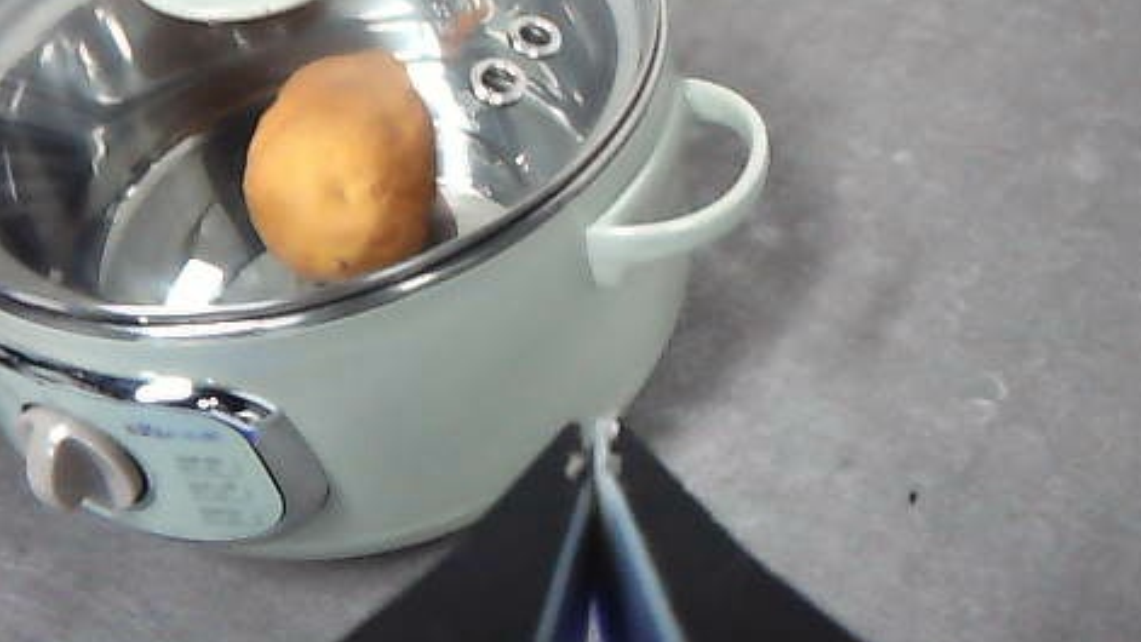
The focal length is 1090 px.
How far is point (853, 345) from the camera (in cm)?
41.2
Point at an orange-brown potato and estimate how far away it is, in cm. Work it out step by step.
Location: (342, 151)
Edge pixels: (248, 164), (434, 164)
Size in pixels = 434 - 248 = 186 px
Real size ~ 6.2 cm
Distance from the camera = focal length * real size / size in pixels = 1090 * 6.2 / 186 = 36.3 cm
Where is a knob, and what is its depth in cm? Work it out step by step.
Location: (78, 461)
Edge pixels: (21, 443), (140, 497)
Size in pixels = sqrt((140 - 21)**2 + (497 - 443)**2) = 131 px
Real size ~ 3.4 cm
Distance from the camera = focal length * real size / size in pixels = 1090 * 3.4 / 131 = 28.3 cm
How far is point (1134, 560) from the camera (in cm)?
34.6
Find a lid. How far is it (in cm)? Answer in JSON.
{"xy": [69, 107], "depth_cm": 38.9}
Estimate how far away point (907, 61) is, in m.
0.521
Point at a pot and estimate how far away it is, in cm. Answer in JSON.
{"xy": [180, 388], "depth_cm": 27.4}
